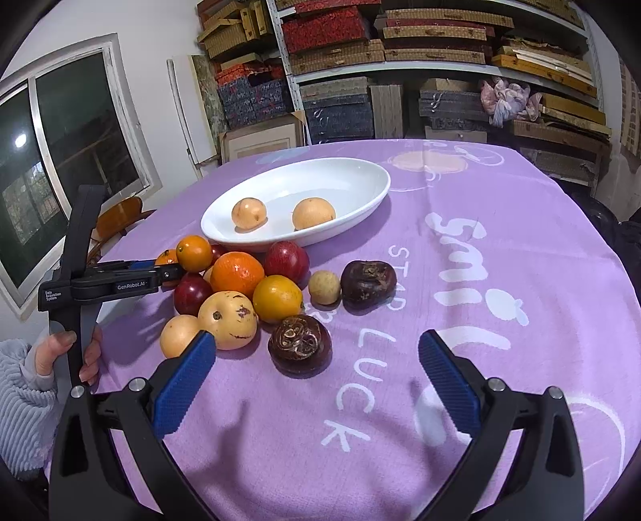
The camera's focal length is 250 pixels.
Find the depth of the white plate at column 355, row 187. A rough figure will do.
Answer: 0.35 m
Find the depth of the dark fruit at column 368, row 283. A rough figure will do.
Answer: 0.18 m
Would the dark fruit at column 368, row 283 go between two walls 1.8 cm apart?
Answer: no
